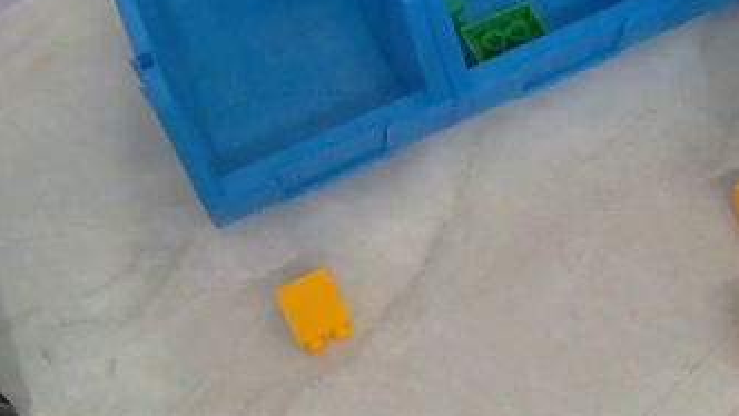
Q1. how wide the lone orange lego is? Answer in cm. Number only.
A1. 3

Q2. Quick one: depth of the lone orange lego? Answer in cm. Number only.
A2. 48

